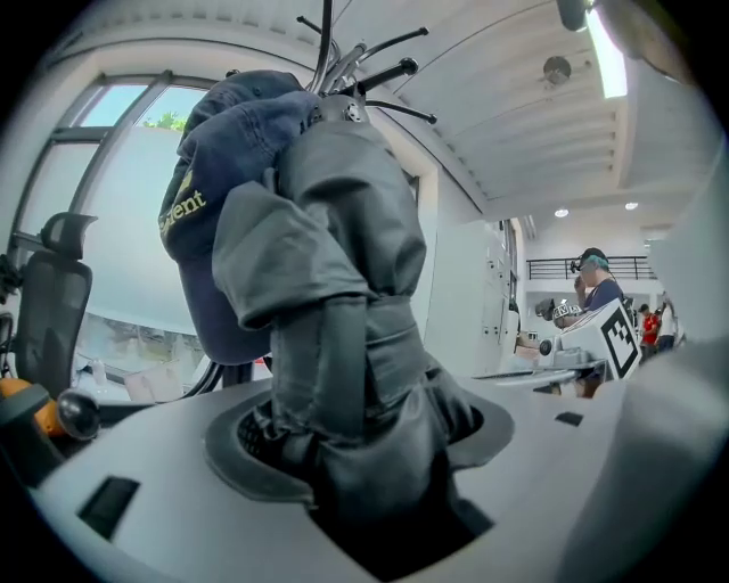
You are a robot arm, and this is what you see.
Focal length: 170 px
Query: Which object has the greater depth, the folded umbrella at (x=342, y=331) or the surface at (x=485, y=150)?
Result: the surface at (x=485, y=150)
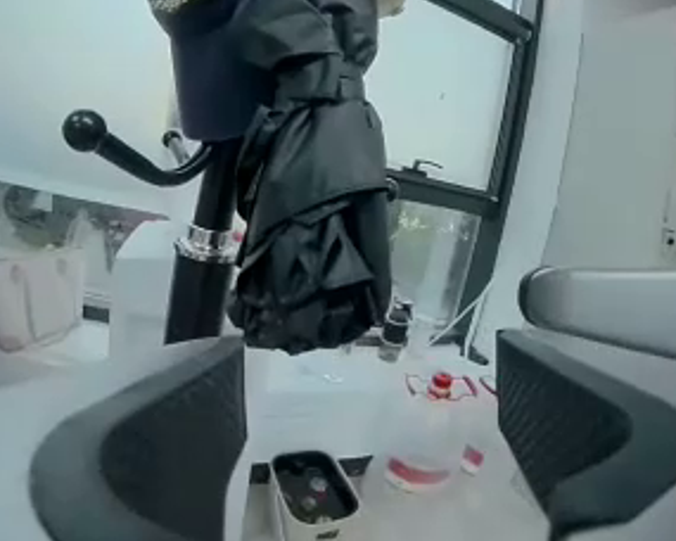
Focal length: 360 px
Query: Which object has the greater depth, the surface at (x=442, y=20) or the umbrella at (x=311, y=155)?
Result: the surface at (x=442, y=20)
